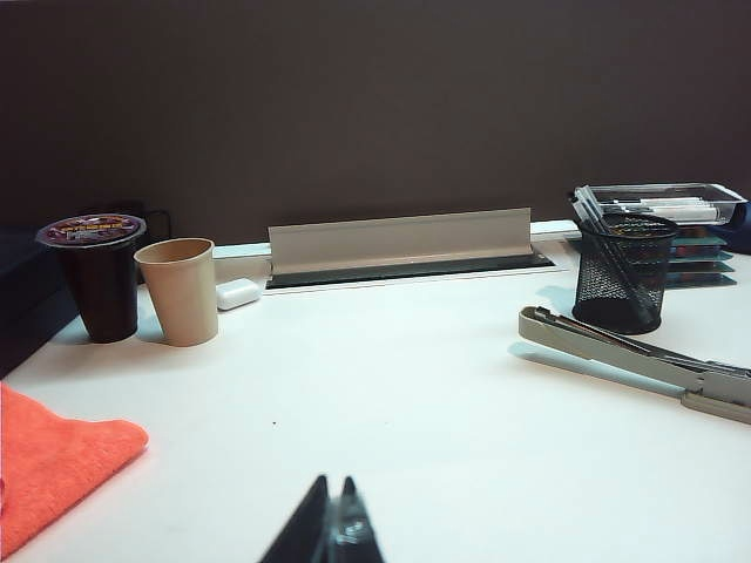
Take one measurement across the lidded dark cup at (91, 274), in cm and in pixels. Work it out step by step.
Physical size ≈ 12.6 cm
Opposite edges: (91, 215), (91, 339)
Size in pixels = 339 - 215 = 124 px
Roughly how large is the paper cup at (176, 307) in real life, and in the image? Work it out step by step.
Physical size ≈ 10.8 cm
Opposite edges: (173, 240), (179, 346)
Size in pixels = sqrt((179 - 173)^2 + (346 - 240)^2) = 106 px
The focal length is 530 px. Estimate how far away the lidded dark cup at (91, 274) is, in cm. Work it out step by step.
Depth = focal length * physical size / size in pixels = 530 * 12.6 / 124 = 53.9 cm
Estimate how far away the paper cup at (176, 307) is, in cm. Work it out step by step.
Depth = focal length * physical size / size in pixels = 530 * 10.8 / 106 = 54.0 cm
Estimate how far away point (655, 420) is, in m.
0.391
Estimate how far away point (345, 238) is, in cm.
73.5
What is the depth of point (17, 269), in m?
0.515
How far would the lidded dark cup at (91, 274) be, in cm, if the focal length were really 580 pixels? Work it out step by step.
Depth = focal length * physical size / size in pixels = 580 * 12.6 / 124 = 58.9 cm
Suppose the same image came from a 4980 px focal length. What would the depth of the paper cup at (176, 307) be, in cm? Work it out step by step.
Depth = focal length * physical size / size in pixels = 4980 * 10.8 / 106 = 507.4 cm
